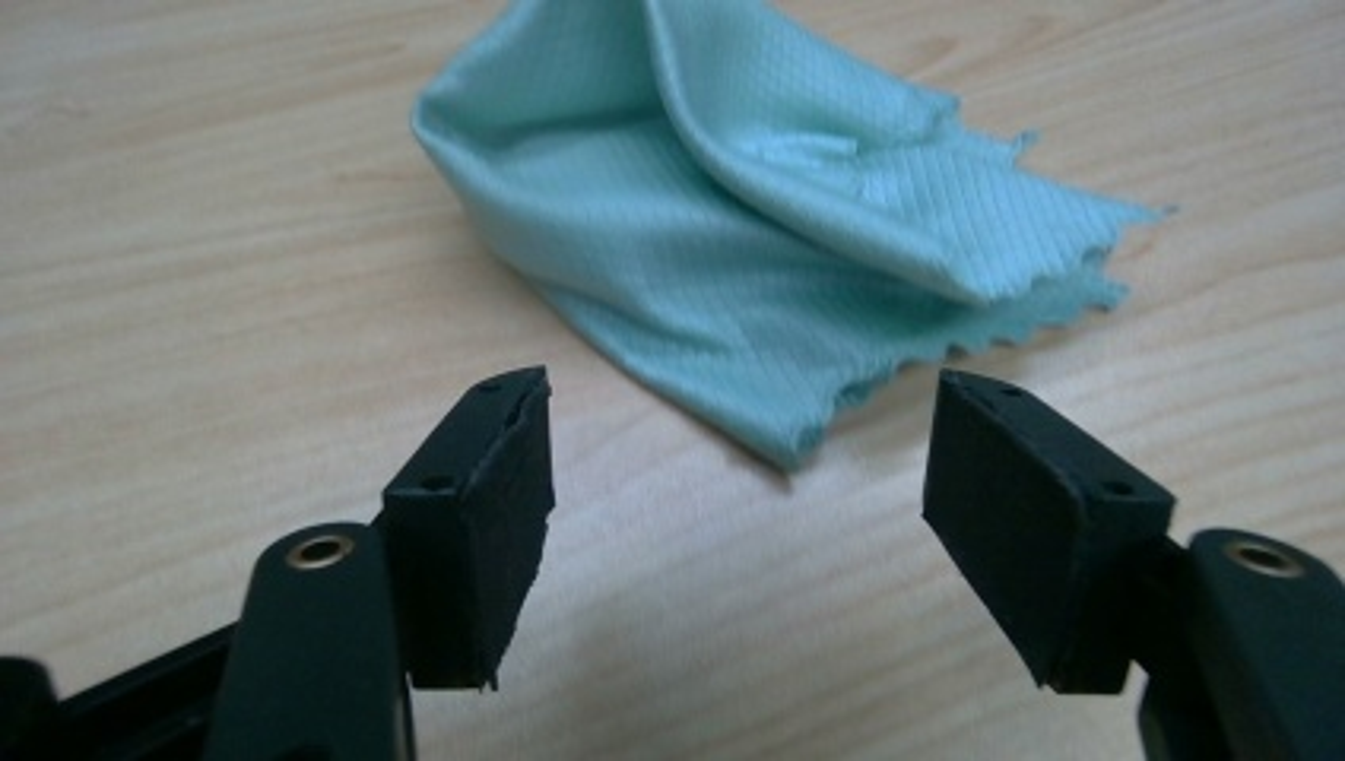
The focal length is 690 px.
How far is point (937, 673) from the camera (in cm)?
11.8
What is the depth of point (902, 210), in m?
0.15
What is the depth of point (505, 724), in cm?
11.4
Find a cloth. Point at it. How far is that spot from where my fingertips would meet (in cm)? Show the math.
Where the fingertips would meet: at (731, 426), depth ≈ 11.4 cm
Cloth: at (743, 198), depth ≈ 14.4 cm
Forward = object depth - fingertip depth = 14.4 - 11.4 = 3.0 cm
Right of the fingertips ≈ 0.5 cm
Down from the fingertips ≈ -4.6 cm
Distance = √(forward² + right² + down²) = √(3.0² + 0.5² + (-4.6)²) = 5.5 cm
